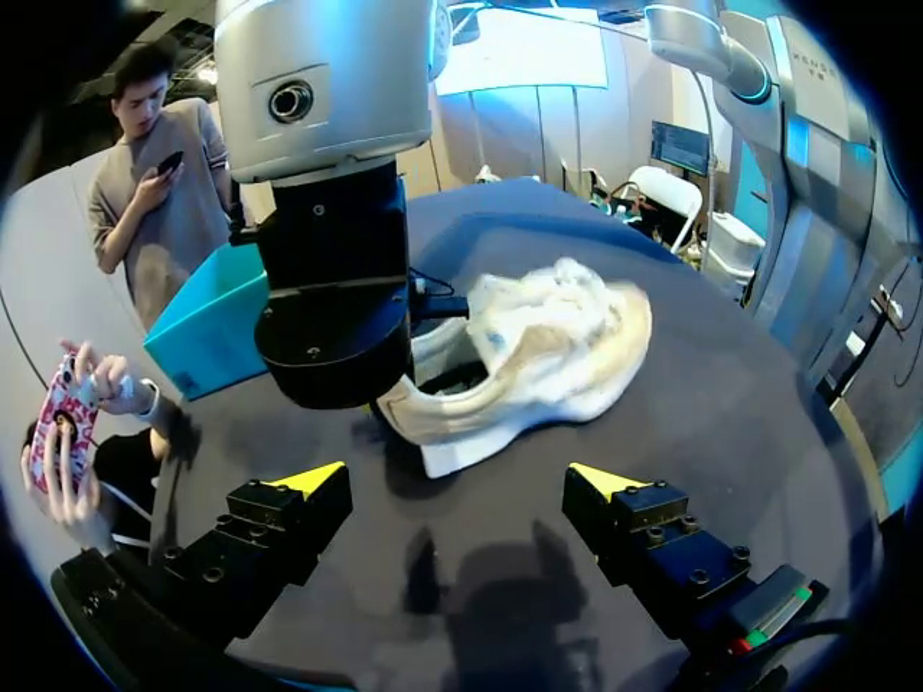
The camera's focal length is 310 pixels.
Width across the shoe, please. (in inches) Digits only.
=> 5.3
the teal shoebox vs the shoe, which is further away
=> teal shoebox
